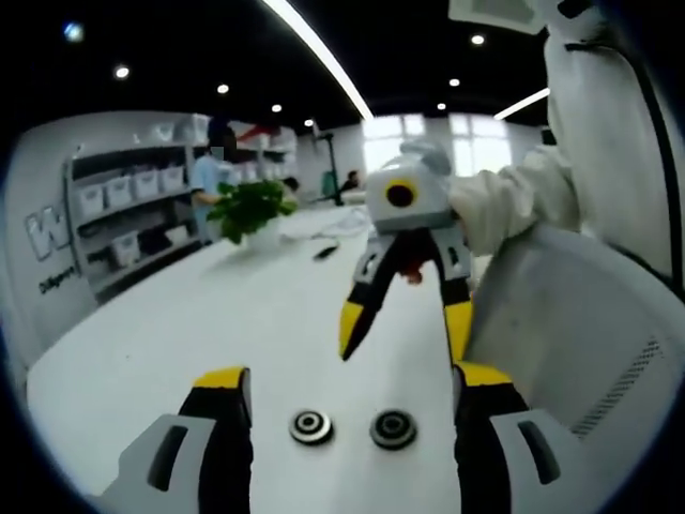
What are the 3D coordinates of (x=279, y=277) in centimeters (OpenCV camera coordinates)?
(-18.2, 4.1, 59.4)

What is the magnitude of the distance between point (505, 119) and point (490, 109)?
488 millimetres

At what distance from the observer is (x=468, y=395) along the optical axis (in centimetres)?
7.2

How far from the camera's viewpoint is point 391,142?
15.284 ft

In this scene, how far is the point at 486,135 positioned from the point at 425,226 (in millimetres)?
5687

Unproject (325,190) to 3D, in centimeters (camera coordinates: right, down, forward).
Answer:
(-20.9, -69.9, 211.3)

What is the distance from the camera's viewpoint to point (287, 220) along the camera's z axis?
5.205 ft

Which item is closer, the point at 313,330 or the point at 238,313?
the point at 313,330

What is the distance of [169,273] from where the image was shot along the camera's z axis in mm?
790

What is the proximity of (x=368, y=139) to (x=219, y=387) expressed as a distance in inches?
218.52

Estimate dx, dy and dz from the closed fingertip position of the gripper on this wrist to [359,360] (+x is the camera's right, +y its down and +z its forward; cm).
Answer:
(1.2, 7.2, 17.0)

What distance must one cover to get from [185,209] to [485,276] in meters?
3.17

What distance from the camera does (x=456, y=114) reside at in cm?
399.3

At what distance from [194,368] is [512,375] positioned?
434mm

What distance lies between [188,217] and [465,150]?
545.1cm

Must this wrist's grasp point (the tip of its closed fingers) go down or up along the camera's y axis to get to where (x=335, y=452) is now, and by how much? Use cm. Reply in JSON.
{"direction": "down", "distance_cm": 12.2}

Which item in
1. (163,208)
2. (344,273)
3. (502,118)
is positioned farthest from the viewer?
(502,118)

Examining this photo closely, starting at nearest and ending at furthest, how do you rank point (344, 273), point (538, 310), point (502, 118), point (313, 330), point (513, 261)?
1. point (538, 310)
2. point (513, 261)
3. point (313, 330)
4. point (344, 273)
5. point (502, 118)

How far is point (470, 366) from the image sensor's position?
0.305 ft

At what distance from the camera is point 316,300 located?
0.46 m

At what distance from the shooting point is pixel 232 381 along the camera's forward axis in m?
0.08

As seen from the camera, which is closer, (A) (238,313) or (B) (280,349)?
(B) (280,349)

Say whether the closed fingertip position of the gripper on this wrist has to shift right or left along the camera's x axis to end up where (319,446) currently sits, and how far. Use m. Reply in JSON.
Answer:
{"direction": "left", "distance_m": 0.031}

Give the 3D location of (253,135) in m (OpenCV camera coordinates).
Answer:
(-1.670, -2.248, 3.328)

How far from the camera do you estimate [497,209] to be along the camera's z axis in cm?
23.5

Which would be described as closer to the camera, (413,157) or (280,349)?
(413,157)

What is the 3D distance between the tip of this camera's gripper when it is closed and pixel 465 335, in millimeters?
83
